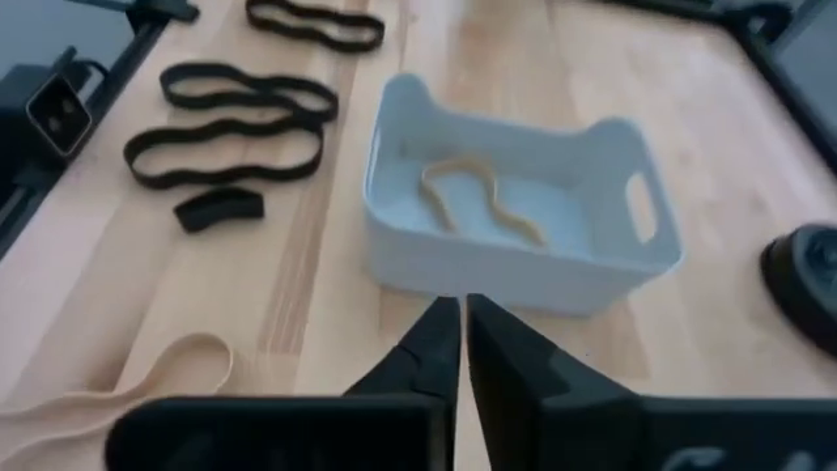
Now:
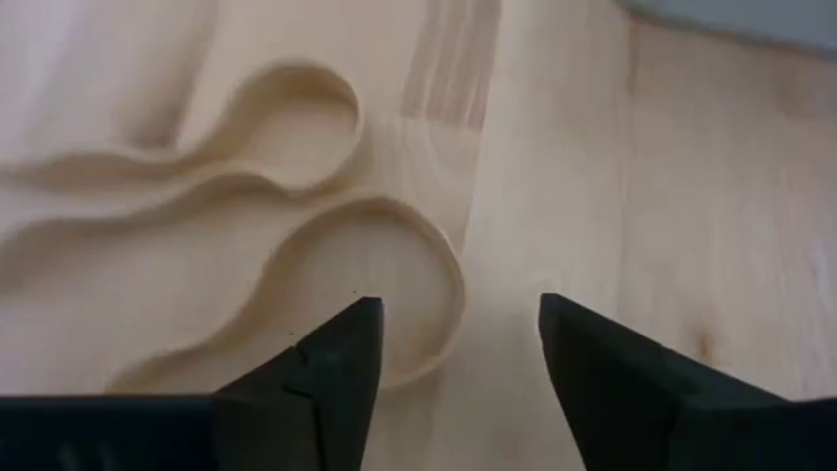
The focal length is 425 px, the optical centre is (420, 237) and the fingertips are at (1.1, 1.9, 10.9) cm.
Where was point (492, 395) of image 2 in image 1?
out of view
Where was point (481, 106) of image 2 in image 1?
[300, 342]
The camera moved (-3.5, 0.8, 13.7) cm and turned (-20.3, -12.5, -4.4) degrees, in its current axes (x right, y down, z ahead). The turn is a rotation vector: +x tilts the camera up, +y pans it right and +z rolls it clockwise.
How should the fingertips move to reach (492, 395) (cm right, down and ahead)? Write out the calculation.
In image 1: out of view, so can't triangulate
Depth by eye ≈ 11.6 cm
Right of the camera = (x - centre x) · depth / focal length = (492 - 420) · 11.6 / 425 = 2.0 cm
Down from the camera = (y - centre y) · depth / focal length = (395 - 237) · 11.6 / 425 = 4.3 cm
From the fingertips = (right, down, depth) - fingertips = (2.0, 4.3, 11.6) - (1.1, 1.9, 10.9) = (0.9, 2.4, 0.7) cm
Between the fingers? no
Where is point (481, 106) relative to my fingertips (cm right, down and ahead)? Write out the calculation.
In image 1: (300, 342)
Lens distortion: small
Corrected for the turn = (300, 342) rotated by (20.3, 12.5, 4.4) degrees = (396, 182)
Parallax in x = 396 - 481 = -85 px
Pixels from centre = 396 - 420 = -24 px
Depth = (focal length · move right - pixels from centre · move ahead) / parallax = (425 · (-3.5) - (-24) · 13.7) / (-85) = (-1487.5 - (-328.8)) / (-85) = -1158.7 / (-85) = 13.6 cm
Right of the camera = (x - centre x) · depth / focal length = (481 - 420) · 13.6 / 425 = 2.0 cm
Down from the camera = (y - centre y) · depth / focal length = (106 - 237) · 13.6 / 425 = -4.2 cm
From the fingertips = (right, down, depth) - fingertips = (2.0, -4.2, 13.6) - (1.1, 1.9, 10.9) = (0.9, -6.1, 2.7) cm
Between the fingers? no
